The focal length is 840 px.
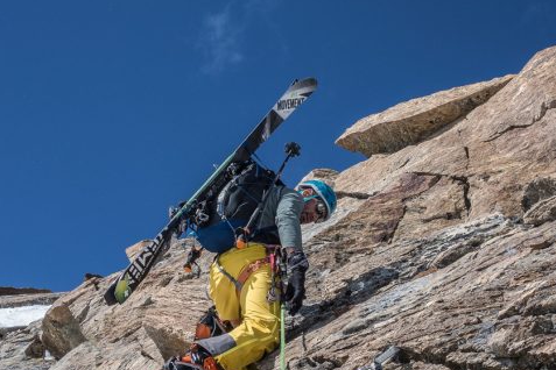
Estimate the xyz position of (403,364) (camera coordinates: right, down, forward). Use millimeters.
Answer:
(1028, 1469, 6849)

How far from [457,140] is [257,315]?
5.56 meters

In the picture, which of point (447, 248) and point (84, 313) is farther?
point (84, 313)

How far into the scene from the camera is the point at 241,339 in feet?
31.4

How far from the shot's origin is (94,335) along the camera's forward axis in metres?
15.5

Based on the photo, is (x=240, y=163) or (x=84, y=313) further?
(x=84, y=313)

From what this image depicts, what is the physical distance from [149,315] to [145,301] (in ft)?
7.74

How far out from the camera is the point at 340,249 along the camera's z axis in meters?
12.2

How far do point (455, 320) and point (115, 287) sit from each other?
8.14 m

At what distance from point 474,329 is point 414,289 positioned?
7.36ft

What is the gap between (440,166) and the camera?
13.1 meters

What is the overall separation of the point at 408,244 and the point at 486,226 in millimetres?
1139

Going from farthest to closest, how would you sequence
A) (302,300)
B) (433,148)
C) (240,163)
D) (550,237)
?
(433,148) > (240,163) > (302,300) > (550,237)

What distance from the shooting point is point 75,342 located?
17.3 m

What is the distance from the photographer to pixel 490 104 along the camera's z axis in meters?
14.1

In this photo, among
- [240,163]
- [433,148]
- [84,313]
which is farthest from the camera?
[84,313]

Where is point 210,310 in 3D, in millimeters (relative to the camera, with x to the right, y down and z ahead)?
(-886, 1652, 11169)

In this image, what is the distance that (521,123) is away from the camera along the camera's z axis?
12.8 meters

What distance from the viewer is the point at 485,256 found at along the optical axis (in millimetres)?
8831

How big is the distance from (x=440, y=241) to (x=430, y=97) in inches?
233

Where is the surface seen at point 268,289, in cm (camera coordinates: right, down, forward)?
(-11, 123, 999)

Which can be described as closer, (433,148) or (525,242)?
(525,242)

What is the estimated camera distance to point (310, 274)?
11974mm
